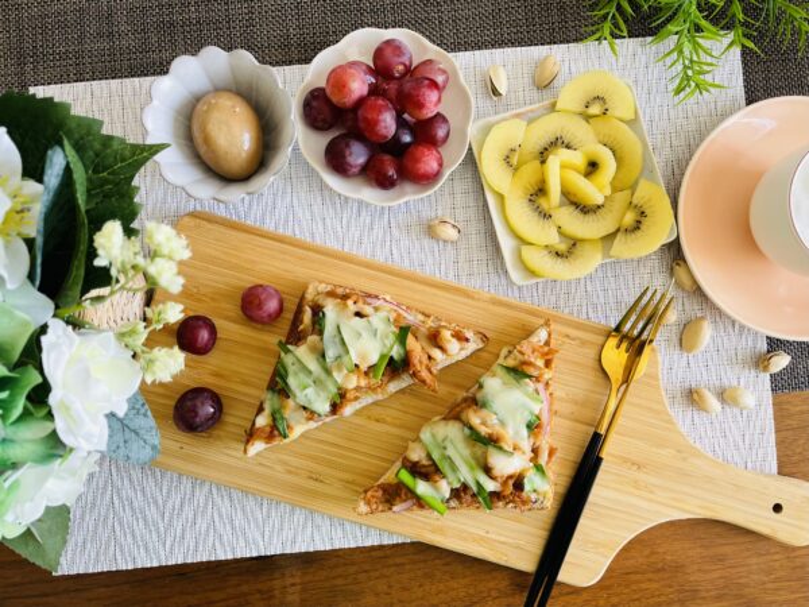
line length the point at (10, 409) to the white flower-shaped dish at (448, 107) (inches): 13
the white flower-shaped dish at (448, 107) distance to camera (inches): 27
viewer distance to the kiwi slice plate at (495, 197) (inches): 27
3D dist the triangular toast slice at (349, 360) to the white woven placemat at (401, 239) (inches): 4
